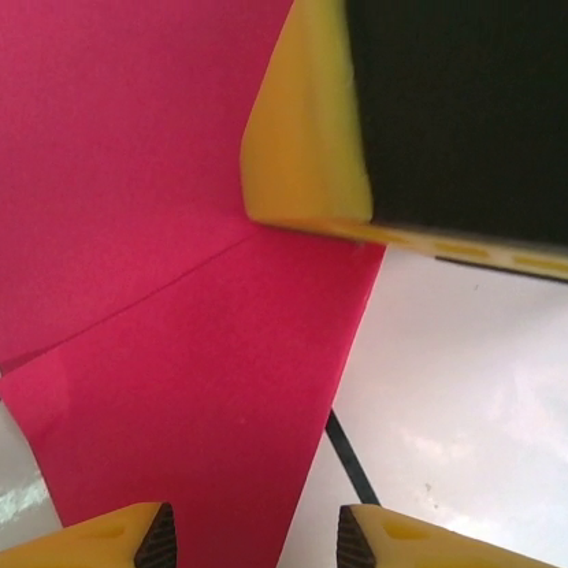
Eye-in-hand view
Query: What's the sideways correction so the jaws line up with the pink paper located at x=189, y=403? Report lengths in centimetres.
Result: left: 1.5 centimetres
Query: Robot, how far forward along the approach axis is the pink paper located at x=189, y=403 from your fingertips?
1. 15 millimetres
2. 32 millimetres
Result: 2. 32 millimetres
